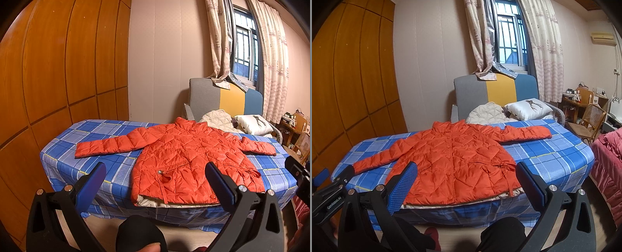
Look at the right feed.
From where the camera stands, is the sofa at (473, 91) or the white pillow at (529, 108) closer? Format: JSON
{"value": "white pillow"}
From the camera's viewpoint, is the spot at pixel (413, 116) closer in than the spot at pixel (520, 60)? Format: JSON
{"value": false}
how far away is the spot at pixel (380, 174) from the camera in this shot
Answer in meters. Format: JSON
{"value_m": 0.44}
